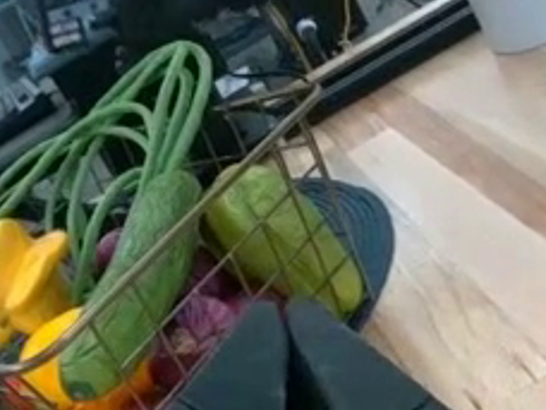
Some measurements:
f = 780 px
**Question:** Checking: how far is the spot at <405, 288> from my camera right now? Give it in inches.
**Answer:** 16.4

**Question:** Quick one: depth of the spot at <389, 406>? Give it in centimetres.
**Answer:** 7.4

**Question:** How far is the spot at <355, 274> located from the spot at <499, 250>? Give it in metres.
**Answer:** 0.077

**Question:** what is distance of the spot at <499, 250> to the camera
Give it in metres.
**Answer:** 0.407

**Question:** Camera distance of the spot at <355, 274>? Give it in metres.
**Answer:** 0.437

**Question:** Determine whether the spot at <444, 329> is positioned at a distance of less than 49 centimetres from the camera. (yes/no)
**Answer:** Yes

